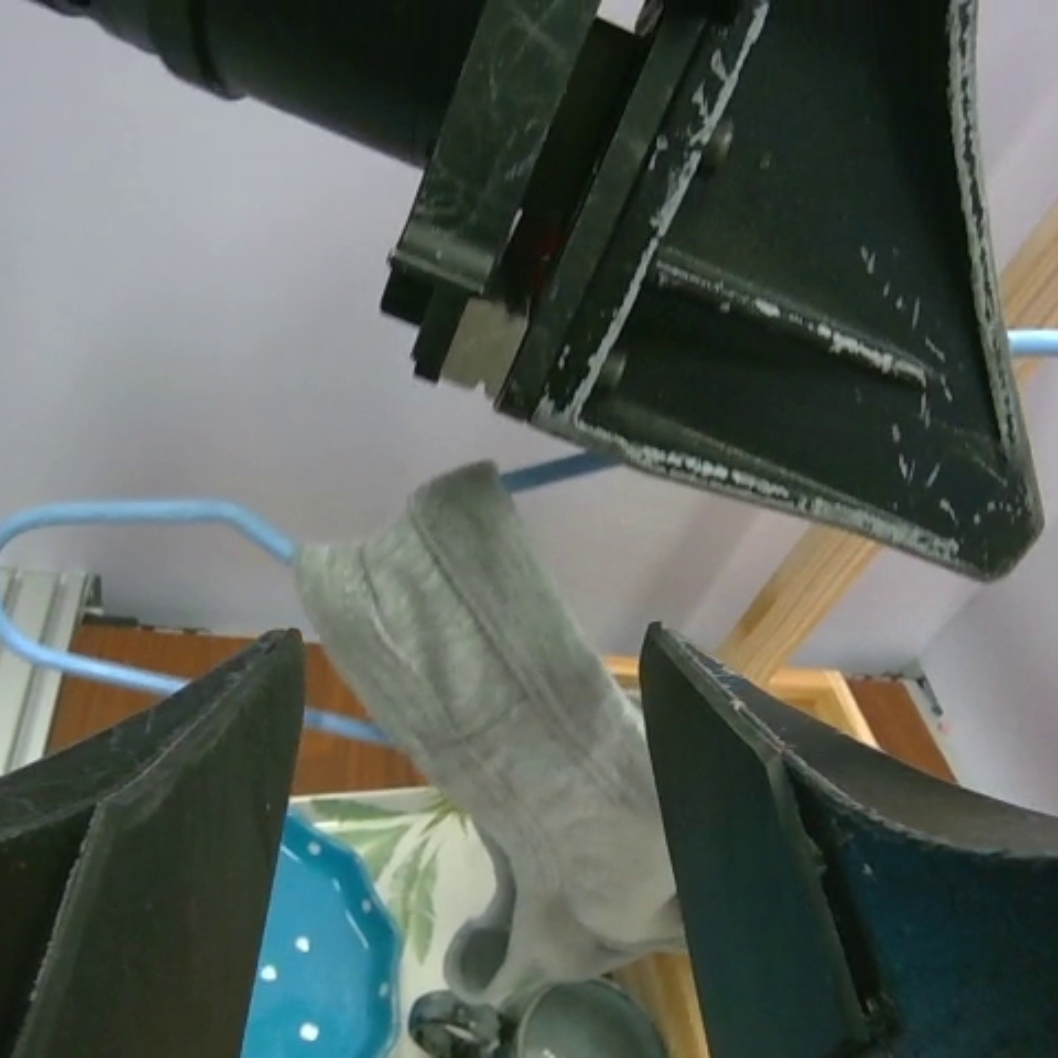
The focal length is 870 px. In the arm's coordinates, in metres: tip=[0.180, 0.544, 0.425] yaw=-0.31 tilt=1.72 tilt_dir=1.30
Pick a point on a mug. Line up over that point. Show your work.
Mug: pixel (589, 1019)
Spot straight below the gripper: (469, 646)
Gap right in the picture ≈ 0.151 m
Gap up in the picture ≈ 0.064 m (measured in the arm's xy plane; from this camera angle, the point appears below the landing spot)
Picture right, in the arm's axes = (cos(yaw), sin(yaw)) = (cos(-0.31), sin(-0.31)) = (0.952, -0.305)
Picture up, in the arm's axes = (-sin(yaw), cos(yaw)) = (0.305, 0.952)
Move = gap right × picture right + gap up × picture up = 0.151 × (0.952, -0.305) + 0.064 × (0.305, 0.952) = (0.163, 0.015) m
Goal = tip + move = (0.180, 0.544) + (0.163, 0.015) = (0.343, 0.559) m
Length of the move = √(0.163² + 0.015²) = 0.164 m
Lined up already (within 0.02 m)? 0.164 ≥ 0.02, so no
